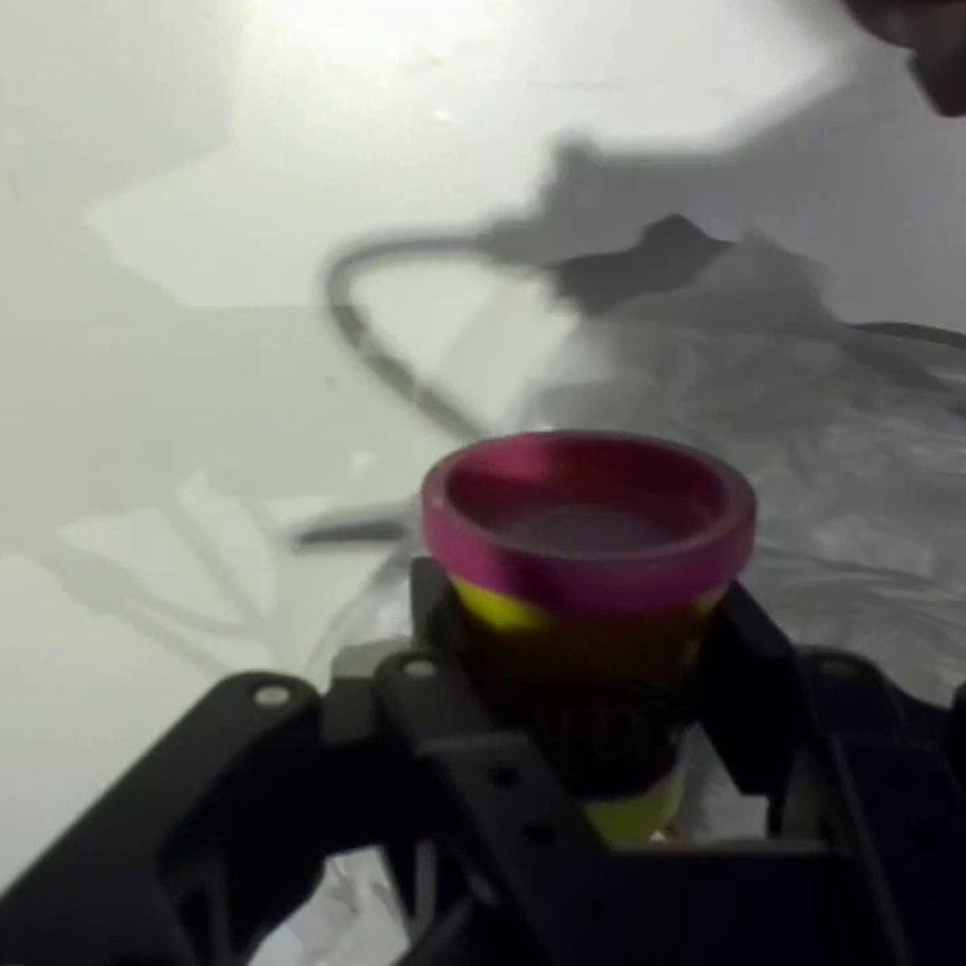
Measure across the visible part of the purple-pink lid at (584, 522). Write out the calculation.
Actual size: about 4.8 cm
Endpoints: (423, 522), (754, 522)
Apparent size = 754 - 423 = 331 px
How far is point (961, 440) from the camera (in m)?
0.271
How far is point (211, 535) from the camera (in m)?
0.332
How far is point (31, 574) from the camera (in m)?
0.348
